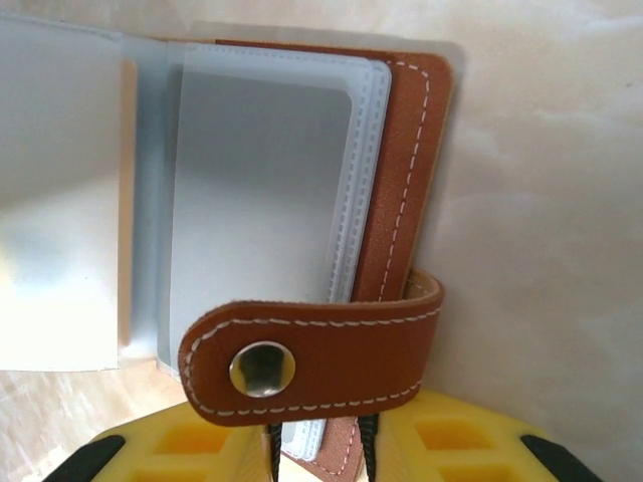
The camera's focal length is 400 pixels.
- Is the robot hand farther right than the grey card at [256, 221]?
A) Yes
B) No
- A
- Does the brown cover at [402, 181] appear to the left or to the right of the grey card at [256, 221] in the frame?
A) right
B) left
- A
- Measured from the camera, is the grey card at [256, 221] farther or closer than the snap strap at [311, 362]?
A) closer
B) farther
- B
- camera frame: the location of the snap strap at [311, 362] relative to the brown cover at [402, 181], as left/right, up/down, forward/back distances?
A) left by 17 millimetres / up by 30 millimetres / back by 14 millimetres
B) left by 17 millimetres / down by 30 millimetres / back by 14 millimetres
- B
- In the image, going from the snap strap at [311, 362] to the grey card at [256, 221], is the direction up or down?
A) down
B) up
- B
